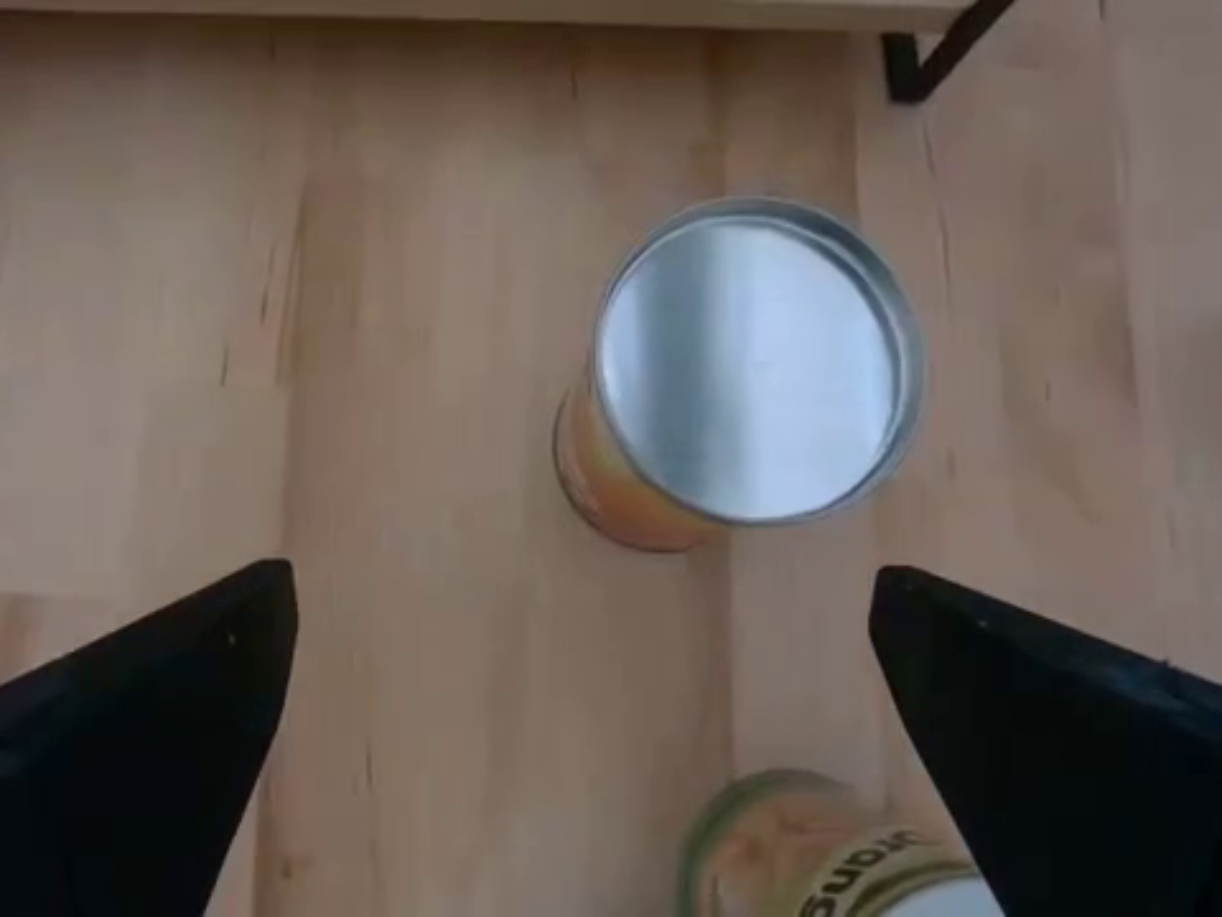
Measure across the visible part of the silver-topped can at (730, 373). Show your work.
Actual size ≈ 6.7 cm
Endpoints: (690, 206), (767, 523)
Size in the image = √((767 - 690)² + (523 - 206)²) = 326 px
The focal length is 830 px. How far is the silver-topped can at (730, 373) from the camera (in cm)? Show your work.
Distance from the camera = focal length · actual size / size in the image = 830 · 6.7 / 326 = 17.1 cm
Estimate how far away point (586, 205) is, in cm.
27.1
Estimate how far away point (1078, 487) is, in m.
0.27
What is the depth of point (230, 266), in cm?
26.2
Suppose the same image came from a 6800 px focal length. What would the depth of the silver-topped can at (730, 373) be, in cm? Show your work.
Distance from the camera = focal length · actual size / size in the image = 6800 · 6.7 / 326 = 139.8 cm
